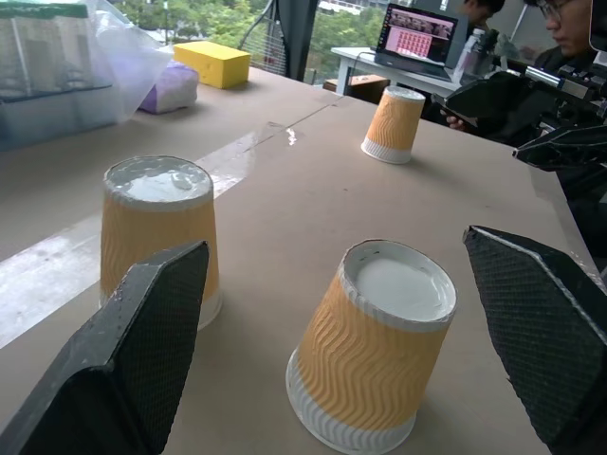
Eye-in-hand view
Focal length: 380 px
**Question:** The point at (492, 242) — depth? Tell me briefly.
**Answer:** In camera coordinates, the point at (492, 242) has a depth of 0.09 m.

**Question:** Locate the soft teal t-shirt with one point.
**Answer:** I can't spot any soft teal t-shirt.

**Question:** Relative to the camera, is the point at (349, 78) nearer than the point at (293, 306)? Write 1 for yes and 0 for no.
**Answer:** 0

